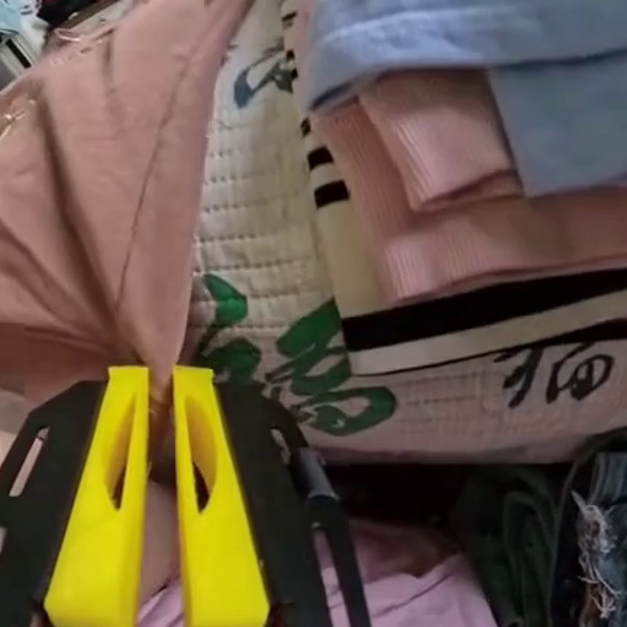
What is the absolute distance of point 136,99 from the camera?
202 mm

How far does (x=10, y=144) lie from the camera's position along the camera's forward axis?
219mm

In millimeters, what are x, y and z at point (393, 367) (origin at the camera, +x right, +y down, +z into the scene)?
(34, 21, 173)

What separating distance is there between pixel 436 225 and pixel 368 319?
46 millimetres

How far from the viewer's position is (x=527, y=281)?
0.156 meters

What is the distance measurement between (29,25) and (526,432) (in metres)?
2.366

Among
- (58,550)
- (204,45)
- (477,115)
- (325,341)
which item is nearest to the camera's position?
(58,550)

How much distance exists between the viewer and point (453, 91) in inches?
5.41

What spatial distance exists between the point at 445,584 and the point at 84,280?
1.010 feet

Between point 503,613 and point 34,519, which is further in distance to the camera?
point 503,613

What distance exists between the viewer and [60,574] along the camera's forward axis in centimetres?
4.8

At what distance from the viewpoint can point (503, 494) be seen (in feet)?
1.120

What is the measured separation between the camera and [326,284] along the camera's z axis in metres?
0.179

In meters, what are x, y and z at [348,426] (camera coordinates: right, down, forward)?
(0.021, 0.061, 0.227)

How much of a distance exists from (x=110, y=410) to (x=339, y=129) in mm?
136

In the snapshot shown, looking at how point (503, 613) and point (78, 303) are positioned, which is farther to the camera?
point (503, 613)

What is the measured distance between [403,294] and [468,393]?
0.078 m

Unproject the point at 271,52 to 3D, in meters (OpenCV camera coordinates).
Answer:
(-0.014, -0.153, 0.220)

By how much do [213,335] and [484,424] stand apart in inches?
5.99

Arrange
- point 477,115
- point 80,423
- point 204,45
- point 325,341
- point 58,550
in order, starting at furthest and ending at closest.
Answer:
point 204,45 > point 325,341 > point 477,115 > point 80,423 > point 58,550

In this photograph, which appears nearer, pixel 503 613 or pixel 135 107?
pixel 135 107

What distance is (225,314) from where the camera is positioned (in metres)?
0.191

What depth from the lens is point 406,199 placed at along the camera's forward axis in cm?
15.2
